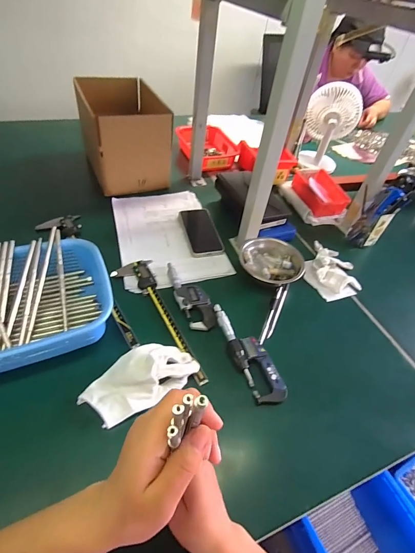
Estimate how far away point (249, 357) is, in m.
0.488
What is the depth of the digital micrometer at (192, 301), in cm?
57.0
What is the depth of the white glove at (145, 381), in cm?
44.3
